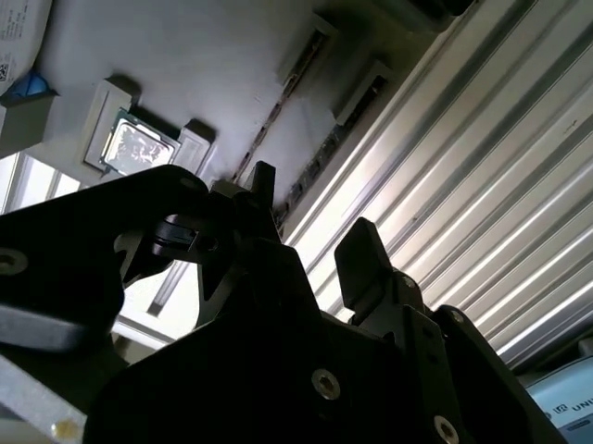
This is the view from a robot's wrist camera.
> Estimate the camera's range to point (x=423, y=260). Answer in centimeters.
25.8 centimeters
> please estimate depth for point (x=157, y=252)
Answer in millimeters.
95 millimeters
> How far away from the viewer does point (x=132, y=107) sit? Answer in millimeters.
201 millimeters
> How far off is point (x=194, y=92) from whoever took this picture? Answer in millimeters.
201 millimeters
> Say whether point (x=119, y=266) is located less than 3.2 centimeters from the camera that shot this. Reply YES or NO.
NO
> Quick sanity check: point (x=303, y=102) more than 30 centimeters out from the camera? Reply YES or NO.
NO
